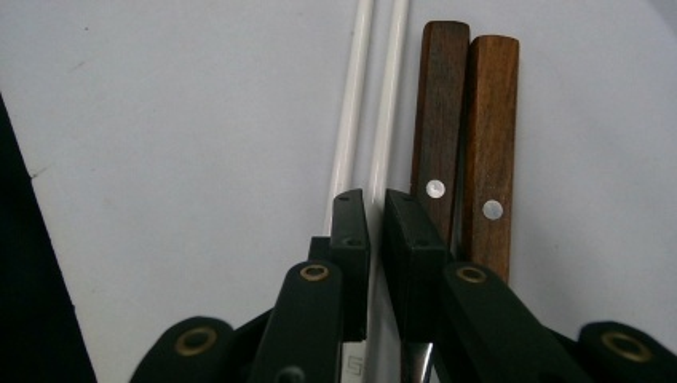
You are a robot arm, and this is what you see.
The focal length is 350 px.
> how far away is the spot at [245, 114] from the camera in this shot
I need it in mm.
127
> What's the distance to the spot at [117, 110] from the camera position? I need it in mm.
130
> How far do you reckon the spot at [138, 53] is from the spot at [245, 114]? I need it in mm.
52
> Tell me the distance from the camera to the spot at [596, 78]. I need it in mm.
122
